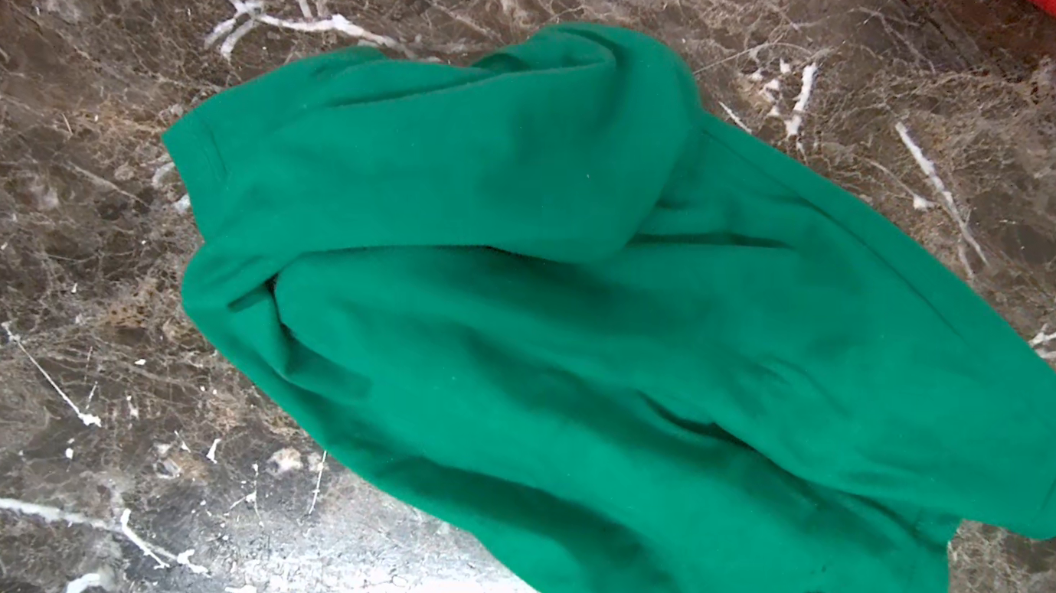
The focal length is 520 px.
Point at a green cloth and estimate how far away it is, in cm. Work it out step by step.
Pixel: (568, 310)
Edges: (441, 516), (781, 153)
Size in pixels = √((781 - 441)² + (516 - 153)²) = 497 px
Actual size ≈ 23.4 cm
Depth = focal length · actual size / size in pixels = 520 · 23.4 / 497 = 24.5 cm
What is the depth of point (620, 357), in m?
0.235
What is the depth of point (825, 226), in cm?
25.7
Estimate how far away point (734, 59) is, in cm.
27.1
